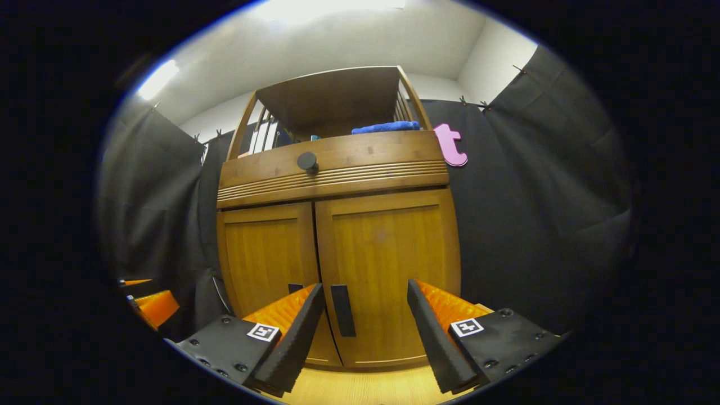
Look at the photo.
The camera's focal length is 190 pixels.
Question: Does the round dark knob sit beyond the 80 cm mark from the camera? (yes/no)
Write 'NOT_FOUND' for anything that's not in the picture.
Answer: No.

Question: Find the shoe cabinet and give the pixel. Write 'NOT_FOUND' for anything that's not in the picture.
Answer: 337,224

